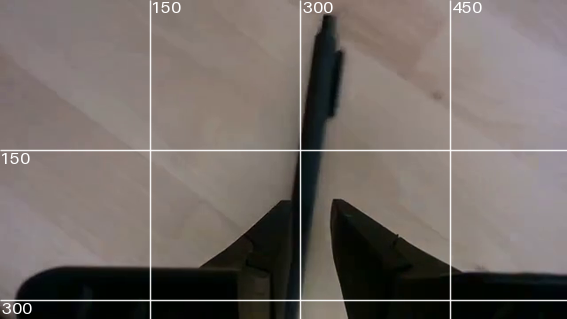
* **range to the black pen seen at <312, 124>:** 121 mm
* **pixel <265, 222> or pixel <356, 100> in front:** Pixel <265, 222>
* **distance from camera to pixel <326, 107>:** 123 mm
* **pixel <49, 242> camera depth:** 127 mm
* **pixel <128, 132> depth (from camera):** 129 mm
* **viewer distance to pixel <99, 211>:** 128 mm
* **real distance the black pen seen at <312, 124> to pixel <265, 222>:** 54 mm
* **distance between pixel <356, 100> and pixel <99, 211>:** 125 mm
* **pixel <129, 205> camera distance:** 127 mm
